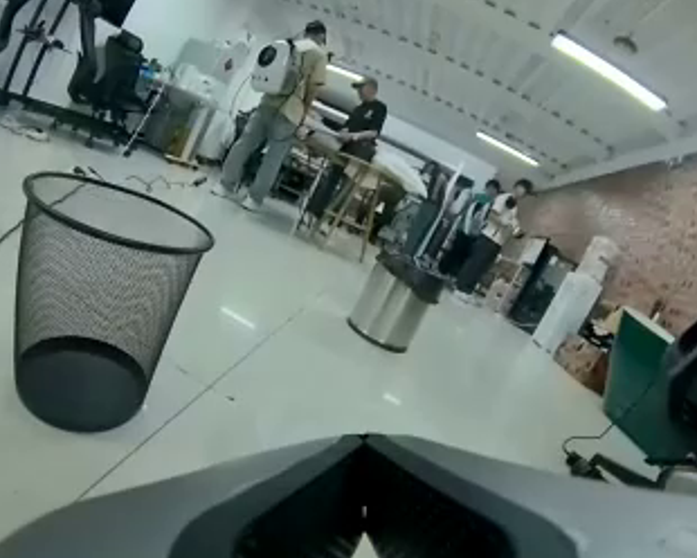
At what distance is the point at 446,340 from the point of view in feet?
5.296

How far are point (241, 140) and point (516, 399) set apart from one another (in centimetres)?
260.1

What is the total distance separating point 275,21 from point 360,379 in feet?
19.403

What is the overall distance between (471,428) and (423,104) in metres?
6.019

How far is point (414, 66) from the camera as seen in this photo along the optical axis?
473.8cm

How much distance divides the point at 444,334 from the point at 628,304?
86.25 inches

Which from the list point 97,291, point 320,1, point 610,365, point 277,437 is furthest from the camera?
point 320,1

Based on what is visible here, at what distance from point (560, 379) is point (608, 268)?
182.3cm

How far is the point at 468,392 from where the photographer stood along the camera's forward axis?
107.9 cm

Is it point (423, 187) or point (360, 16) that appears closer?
point (423, 187)

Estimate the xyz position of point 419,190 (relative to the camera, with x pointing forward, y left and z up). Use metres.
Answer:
(2.443, -0.523, 0.665)

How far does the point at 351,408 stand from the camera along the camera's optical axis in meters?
0.696

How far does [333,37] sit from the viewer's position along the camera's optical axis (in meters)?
4.933

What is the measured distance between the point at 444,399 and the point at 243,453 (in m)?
0.658

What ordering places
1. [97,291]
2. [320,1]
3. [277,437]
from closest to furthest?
[97,291], [277,437], [320,1]

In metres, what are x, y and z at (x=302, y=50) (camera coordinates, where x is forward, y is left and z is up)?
(2.274, 0.365, 1.723)

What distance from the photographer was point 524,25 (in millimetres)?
2676

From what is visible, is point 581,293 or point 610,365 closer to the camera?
point 610,365

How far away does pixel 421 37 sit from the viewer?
12.819 ft

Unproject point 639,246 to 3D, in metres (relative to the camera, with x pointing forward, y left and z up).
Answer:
(2.679, -2.855, 0.320)

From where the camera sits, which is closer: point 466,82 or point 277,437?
point 277,437

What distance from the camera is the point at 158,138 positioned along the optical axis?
3.595 m

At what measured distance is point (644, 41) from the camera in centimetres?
196.5
